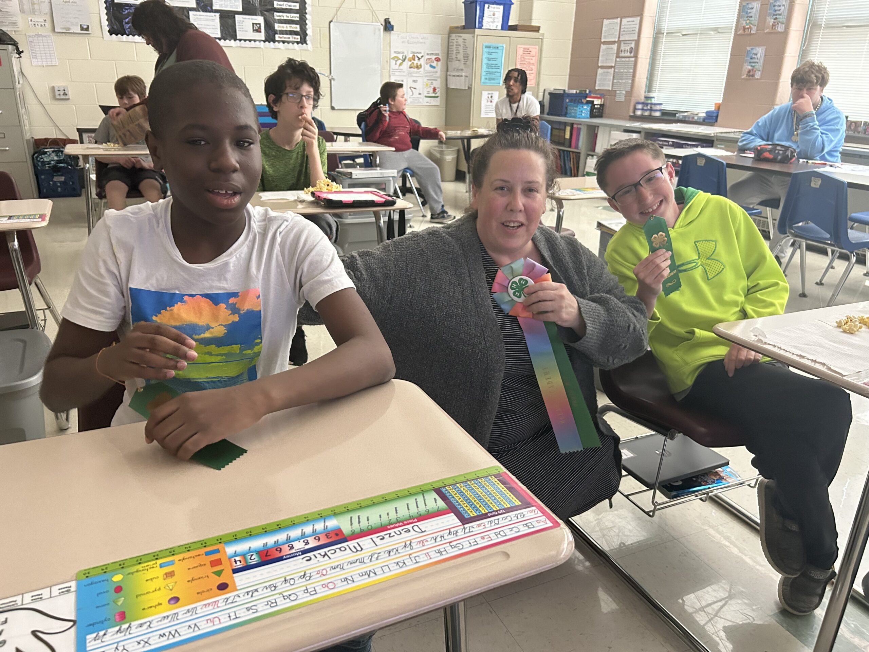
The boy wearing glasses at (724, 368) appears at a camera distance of 1.87 metres.
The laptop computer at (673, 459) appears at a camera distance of 2.08 metres.
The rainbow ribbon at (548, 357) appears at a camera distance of 1.69 metres.
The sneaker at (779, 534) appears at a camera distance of 1.79 metres.
